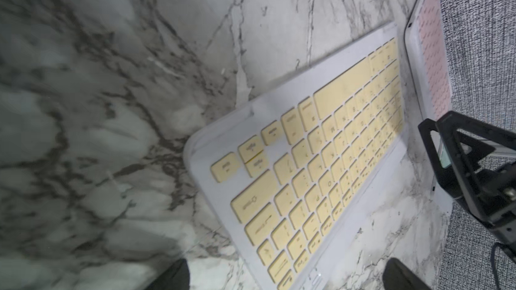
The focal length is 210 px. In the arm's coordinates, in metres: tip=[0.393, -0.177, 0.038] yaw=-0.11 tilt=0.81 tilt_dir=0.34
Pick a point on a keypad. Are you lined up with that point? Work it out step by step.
Keypad: pixel (299, 187)
Spot straight below the gripper: (247, 242)
Error right in the image ~ 0.043 m
Error up in the image ~ 0.021 m
Image right, in the arm's axes = (cos(yaw), sin(yaw)) = (cos(-0.11), sin(-0.11)) = (0.994, -0.110)
Image up, in the arm's axes = (-sin(yaw), cos(yaw)) = (0.110, 0.994)
Move = error right * image right + error up * image up = 0.043 * (0.994, -0.110) + 0.021 * (0.110, 0.994) = (0.045, 0.016) m
New position = tip + move = (0.393, -0.177) + (0.045, 0.016) = (0.438, -0.161) m
Distance to move = sqrt(0.045**2 + 0.016**2) = 0.048 m
Lined up (within 0.02 m)? 0.048 >= 0.02, so no
